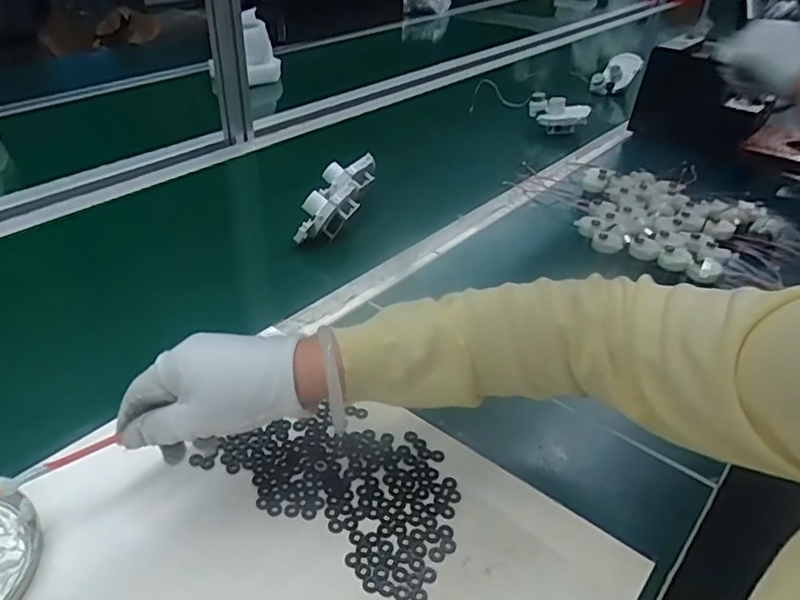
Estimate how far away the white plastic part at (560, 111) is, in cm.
105.8
